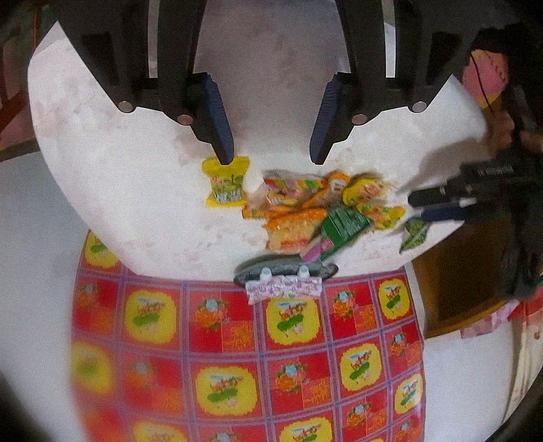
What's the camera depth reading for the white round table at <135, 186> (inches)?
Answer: Approx. 6 inches
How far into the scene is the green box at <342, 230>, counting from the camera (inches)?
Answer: Approx. 6 inches
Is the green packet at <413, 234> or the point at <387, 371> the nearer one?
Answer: The green packet at <413, 234>
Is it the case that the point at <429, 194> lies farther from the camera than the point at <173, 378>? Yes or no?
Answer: No
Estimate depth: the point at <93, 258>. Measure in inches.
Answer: Approx. 14 inches
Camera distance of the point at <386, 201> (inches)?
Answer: Approx. 8 inches
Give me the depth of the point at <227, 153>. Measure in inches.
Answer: Approx. 4 inches
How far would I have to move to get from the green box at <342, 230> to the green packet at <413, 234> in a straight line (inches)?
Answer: Approx. 6 inches
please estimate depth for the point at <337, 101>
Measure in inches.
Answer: Approx. 3 inches
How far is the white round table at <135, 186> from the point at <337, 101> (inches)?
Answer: Approx. 6 inches
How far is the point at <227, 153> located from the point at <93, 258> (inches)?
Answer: Approx. 19 inches
